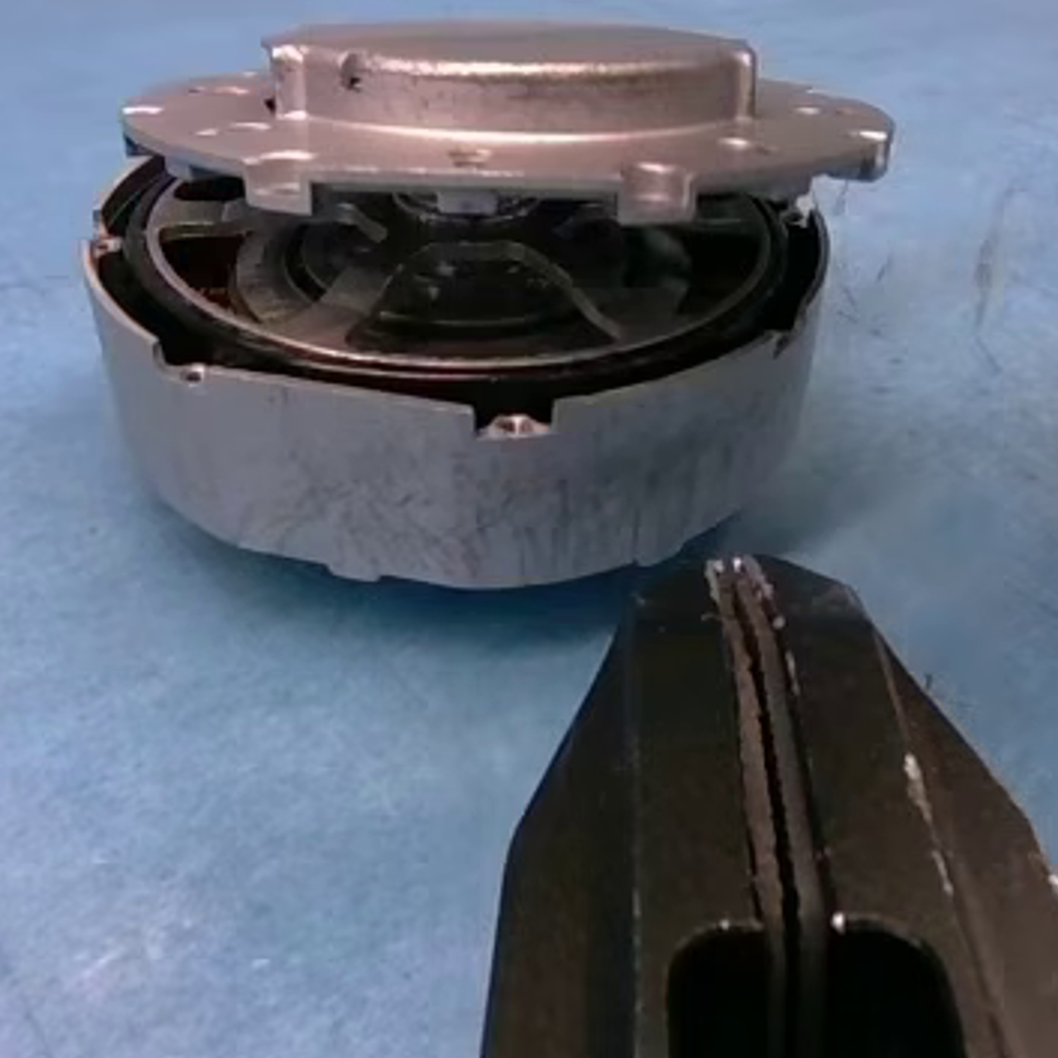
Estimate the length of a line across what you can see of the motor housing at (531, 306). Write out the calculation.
Actual span ≈ 8.0 cm
Opposite edges: (89, 291), (820, 316)
Apparent span = √((820 − 89)² + (316 − 291)²) = 731 px
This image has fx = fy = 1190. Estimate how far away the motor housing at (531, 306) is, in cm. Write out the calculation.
Depth = focal length × actual span ÷ apparent span = 1190 × 8.0 ÷ 731 = 13.0 cm
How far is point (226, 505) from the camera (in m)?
0.13
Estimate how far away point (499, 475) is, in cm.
12.6
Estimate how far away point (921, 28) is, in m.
0.36
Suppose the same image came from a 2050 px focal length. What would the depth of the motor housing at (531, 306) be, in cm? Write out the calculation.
Depth = focal length × actual span ÷ apparent span = 2050 × 8.0 ÷ 731 = 22.4 cm
